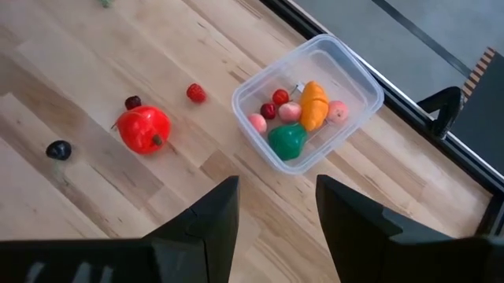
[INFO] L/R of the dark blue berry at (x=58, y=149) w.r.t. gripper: left
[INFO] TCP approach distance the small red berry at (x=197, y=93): 0.256 meters
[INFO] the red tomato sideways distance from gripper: 0.143 meters to the left
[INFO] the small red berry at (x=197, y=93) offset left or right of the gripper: 0.094 meters to the left
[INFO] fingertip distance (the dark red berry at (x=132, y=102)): 0.293 meters
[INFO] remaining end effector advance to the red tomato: 0.186 meters
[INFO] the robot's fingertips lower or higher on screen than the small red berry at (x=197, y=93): lower
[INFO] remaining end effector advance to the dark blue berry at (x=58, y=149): 0.184 meters
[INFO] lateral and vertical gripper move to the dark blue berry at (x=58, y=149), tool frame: 0.249 meters to the left, 0.060 meters down
